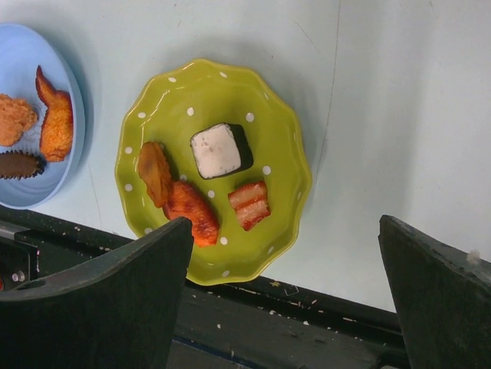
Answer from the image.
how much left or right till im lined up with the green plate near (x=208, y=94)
Left by 0.069 m
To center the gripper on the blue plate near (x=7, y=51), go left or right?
Left
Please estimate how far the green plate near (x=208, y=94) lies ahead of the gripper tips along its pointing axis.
About 0.166 m
